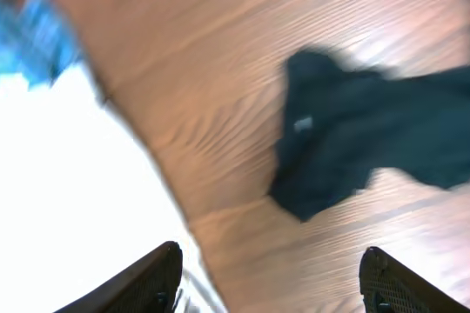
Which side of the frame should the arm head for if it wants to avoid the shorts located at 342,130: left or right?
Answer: Left.
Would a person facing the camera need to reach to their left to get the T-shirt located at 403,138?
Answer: Yes.
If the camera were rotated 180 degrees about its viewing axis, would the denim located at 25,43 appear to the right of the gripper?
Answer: Yes.
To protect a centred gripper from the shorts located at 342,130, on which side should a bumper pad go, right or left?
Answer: Right.
